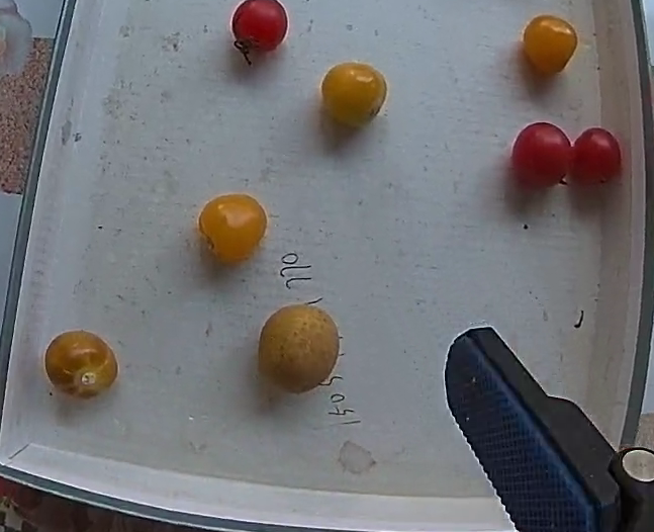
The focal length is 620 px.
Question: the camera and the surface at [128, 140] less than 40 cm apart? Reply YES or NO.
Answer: YES

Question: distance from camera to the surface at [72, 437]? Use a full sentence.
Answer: The surface at [72, 437] sits 20.3 cm from the camera.

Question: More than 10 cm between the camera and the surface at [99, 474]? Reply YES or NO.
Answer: YES

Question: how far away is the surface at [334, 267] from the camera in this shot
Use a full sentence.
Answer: In this image, the depth of the surface at [334, 267] is roughly 21.4 cm.

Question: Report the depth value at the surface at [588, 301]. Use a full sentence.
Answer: The estimated depth of the surface at [588, 301] from the camera is 22.6 cm.

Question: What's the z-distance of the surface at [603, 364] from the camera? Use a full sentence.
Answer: The range from the camera to the surface at [603, 364] is 21.8 cm.

